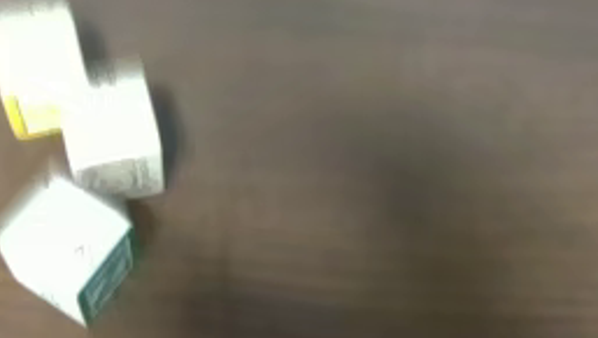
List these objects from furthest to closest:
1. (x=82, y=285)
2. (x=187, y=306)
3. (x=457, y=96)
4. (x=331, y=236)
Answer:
(x=457, y=96)
(x=331, y=236)
(x=187, y=306)
(x=82, y=285)

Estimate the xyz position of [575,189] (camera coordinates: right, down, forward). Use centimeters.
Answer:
(9.9, 0.8, 29.1)

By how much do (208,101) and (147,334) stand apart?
0.095 metres

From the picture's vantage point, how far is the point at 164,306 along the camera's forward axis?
24.6 cm

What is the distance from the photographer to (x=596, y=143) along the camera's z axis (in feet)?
0.996

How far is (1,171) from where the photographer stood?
26.2 centimetres

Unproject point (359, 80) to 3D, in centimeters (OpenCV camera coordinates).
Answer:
(2.2, -3.4, 30.4)

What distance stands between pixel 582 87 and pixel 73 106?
19.8 cm

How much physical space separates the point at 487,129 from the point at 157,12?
0.454 ft

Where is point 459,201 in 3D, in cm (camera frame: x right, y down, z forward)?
(5.6, 1.2, 28.2)

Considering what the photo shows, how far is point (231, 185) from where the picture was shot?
0.272 m

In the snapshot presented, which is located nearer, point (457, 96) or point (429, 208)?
point (429, 208)

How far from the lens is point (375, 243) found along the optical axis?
269 millimetres

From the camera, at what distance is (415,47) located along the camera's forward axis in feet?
1.037

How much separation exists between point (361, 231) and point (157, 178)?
0.074 meters

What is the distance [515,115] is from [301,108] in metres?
0.082

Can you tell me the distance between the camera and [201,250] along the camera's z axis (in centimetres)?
25.8

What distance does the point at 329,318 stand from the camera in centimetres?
25.3

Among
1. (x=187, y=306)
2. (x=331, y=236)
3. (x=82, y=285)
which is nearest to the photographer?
(x=82, y=285)

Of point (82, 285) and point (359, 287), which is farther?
point (359, 287)

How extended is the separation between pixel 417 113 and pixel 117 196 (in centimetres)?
11.9

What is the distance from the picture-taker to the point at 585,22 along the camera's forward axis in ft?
1.098
